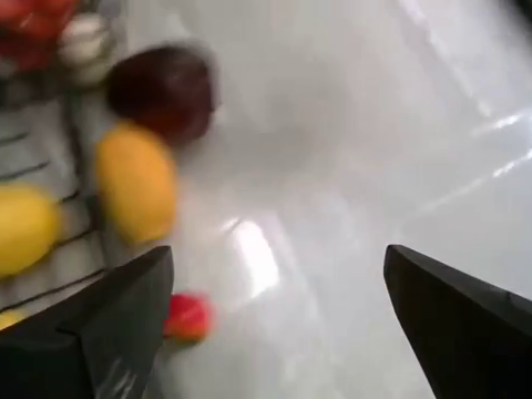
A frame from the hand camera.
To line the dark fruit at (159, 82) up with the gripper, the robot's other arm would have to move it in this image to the right.
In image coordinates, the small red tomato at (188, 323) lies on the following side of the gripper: left.
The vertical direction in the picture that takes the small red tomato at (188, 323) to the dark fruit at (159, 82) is up.
